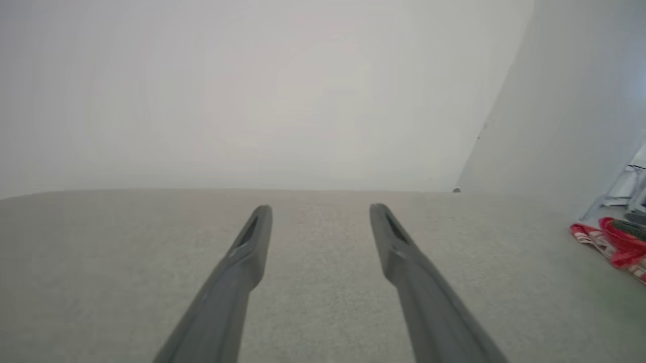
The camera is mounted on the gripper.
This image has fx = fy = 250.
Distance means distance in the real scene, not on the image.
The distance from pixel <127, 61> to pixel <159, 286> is 0.40 meters.
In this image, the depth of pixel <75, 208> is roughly 0.31 meters.
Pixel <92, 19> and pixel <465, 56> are 0.72 meters apart.
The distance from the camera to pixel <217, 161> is 0.55 meters.
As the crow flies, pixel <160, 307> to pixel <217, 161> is 0.38 meters.
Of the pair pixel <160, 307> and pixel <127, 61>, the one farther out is pixel <127, 61>.
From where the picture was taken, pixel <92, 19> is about 0.37 meters away.
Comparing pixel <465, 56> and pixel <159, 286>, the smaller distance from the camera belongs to pixel <159, 286>.
